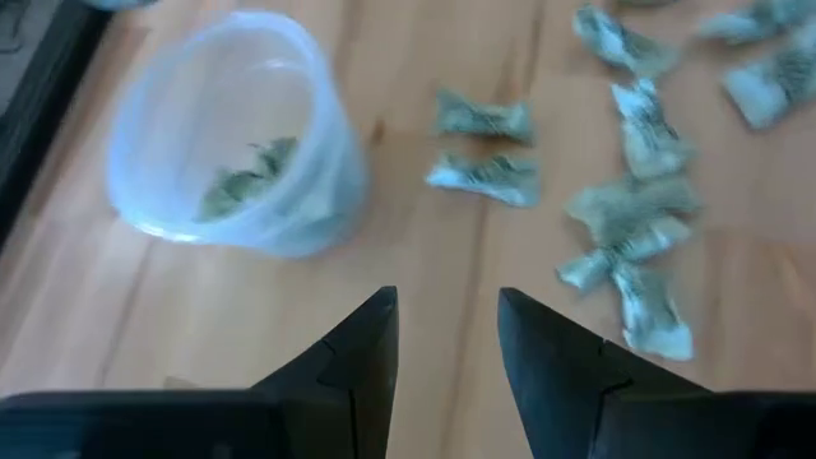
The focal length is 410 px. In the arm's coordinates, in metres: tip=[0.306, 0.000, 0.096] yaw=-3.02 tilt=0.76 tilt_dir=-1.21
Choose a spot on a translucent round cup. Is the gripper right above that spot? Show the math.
Translucent round cup: at (236, 89)
Going straight down, the gripper lands at: (478, 346)
Gap right in the picture ≈ -0.109 m
Gap up in the picture ≈ 0.121 m
Picture right, in the arm's axes = (cos(yaw), sin(yaw)) = (cos(-3.02), sin(-3.02)) = (-0.993, -0.121)
Picture up, in the arm's axes = (-sin(yaw), cos(yaw)) = (0.121, -0.993)
Move = gap right × picture right + gap up × picture up = -0.109 × (-0.993, -0.121) + 0.121 × (0.121, -0.993) = (0.123, -0.107) m
New position = tip + move = (0.306, 0.000) + (0.123, -0.107) = (0.429, -0.107) m
Distance to move = √(0.123² + (-0.107)²) = 0.163 m
Lined up (within 0.02 m)? 0.163 ≥ 0.02, so no
